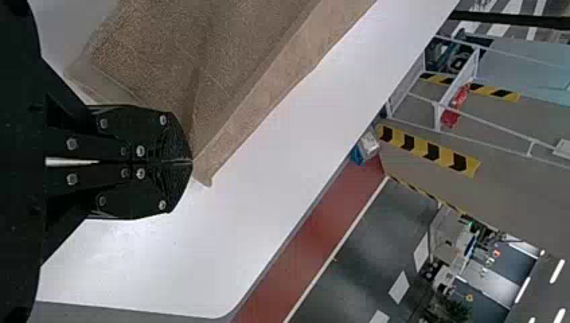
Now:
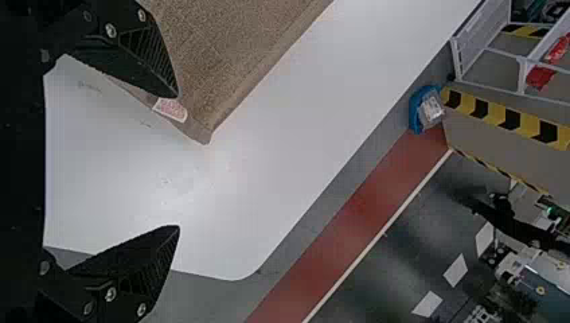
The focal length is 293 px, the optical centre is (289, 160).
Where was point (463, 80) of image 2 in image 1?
[393, 117]
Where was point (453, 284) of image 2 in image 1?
[398, 301]
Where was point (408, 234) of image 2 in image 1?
[354, 256]
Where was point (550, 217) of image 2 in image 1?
[471, 230]
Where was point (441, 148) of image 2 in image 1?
[379, 176]
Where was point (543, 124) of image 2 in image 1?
[456, 156]
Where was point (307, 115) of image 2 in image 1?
[280, 178]
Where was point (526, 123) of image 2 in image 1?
[443, 154]
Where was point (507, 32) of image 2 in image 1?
[424, 79]
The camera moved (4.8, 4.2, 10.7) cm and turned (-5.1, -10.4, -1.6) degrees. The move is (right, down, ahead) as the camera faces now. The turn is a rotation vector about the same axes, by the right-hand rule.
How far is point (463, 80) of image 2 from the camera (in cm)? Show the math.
Same point in image 1: (393, 117)
Lens distortion: small
Corrected for the turn = (393, 117) rotated by (5.1, 10.4, 1.6) degrees = (462, 89)
Parallax in y = 89 - 80 = 9 px, too small to triangulate
Depth by eye: about 202.9 cm
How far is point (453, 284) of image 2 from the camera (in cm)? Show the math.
Same point in image 1: (398, 301)
Lens distortion: small
Corrected for the turn = (398, 301) rotated by (5.1, 10.4, 1.6) degrees = (454, 285)
Parallax in x = 454 - 453 = 1 px, too small to triangulate
Depth by eye: about 636.4 cm
